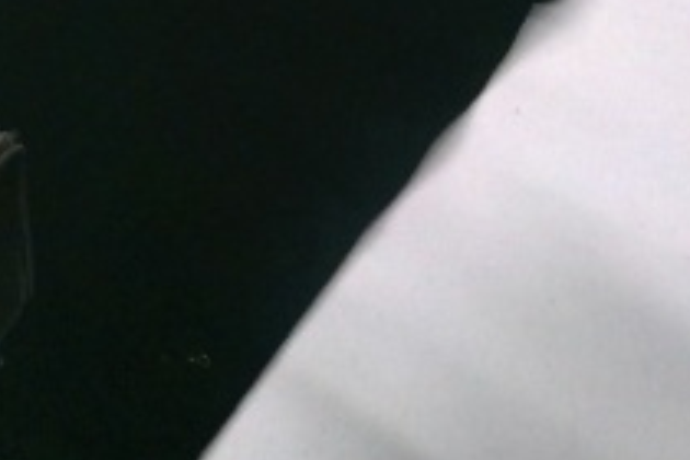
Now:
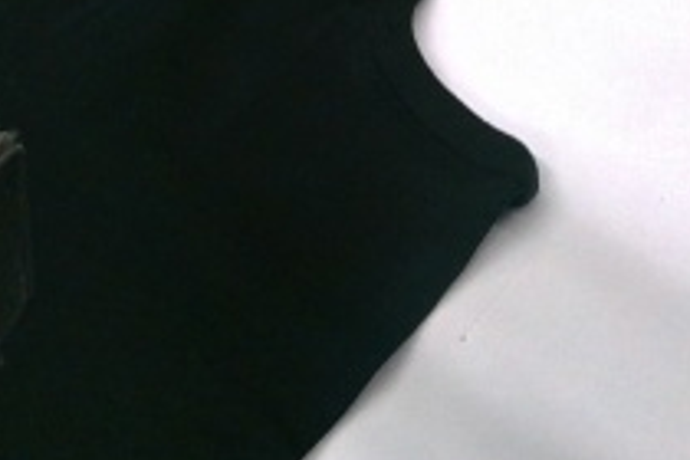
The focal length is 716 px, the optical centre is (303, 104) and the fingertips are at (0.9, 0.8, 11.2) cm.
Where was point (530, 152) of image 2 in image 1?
out of view
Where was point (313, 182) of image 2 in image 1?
[345, 1]
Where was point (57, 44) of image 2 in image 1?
out of view
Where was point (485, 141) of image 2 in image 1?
out of view
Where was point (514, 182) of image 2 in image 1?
out of view
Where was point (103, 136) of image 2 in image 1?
out of view
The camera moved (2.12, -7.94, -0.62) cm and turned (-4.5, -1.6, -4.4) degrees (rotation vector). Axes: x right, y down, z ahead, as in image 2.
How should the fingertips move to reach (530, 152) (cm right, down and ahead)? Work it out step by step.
Match in image 1: out of view, so can't triangulate
Depth by eye ≈ 23.7 cm
Right of the camera = (x - centre x) * depth / focal length = (530 - 303) * 23.7 / 716 = 7.5 cm
Down from the camera = (y - centre y) * depth / focal length = (152 - 104) * 23.7 / 716 = 1.6 cm
From the fingertips = (right, down, depth) - fingertips = (7.5, 1.6, 23.7) - (0.9, 0.8, 11.2) = (6.6, 0.8, 12.5) cm
Would the fingertips close on that exact spot? no
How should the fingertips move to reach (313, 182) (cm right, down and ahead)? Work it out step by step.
Match in image 1: (345, 1)
Lens distortion: small
Without the rotation = (345, 1) rotated by (4.5, 1.6, 4.4) degrees = (376, -53)
Shift in y = -53 - 182 = -235 px
Pixels from centre = -53 - 104 = -157 px
Depth = (focal length * move down - pixels from centre * move ahead) / shift = (716 * (-7.94) - (-157) * (-0.62)) / (-235) = (-5685.04 - 97.34) / (-235) = -5782.38 / (-235) = 24.6 cm
Right of the camera = (x - centre x) * depth / focal length = (313 - 303) * 24.6 / 716 = 0.3 cm
Down from the camera = (y - centre y) * depth / focal length = (182 - 104) * 24.6 / 716 = 2.7 cm
From the fingertips = (right, down, depth) - fingertips = (0.3, 2.7, 24.6) - (0.9, 0.8, 11.2) = (-0.6, 1.9, 13.4) cm
Would the fingertips close on that exact spot? no
